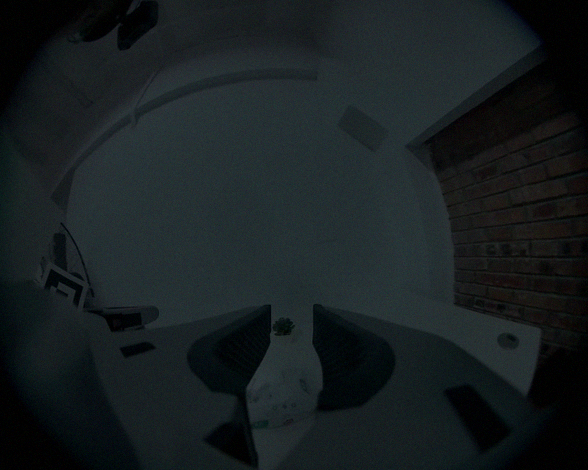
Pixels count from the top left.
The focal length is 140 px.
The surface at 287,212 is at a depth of 0.507 meters.
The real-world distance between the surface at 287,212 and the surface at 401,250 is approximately 0.526 meters.
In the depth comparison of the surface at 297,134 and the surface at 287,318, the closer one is the surface at 287,318.
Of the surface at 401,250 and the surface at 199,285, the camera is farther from the surface at 401,250.
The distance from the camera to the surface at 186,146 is 0.466 meters.
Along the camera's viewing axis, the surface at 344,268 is 0.520 meters out.
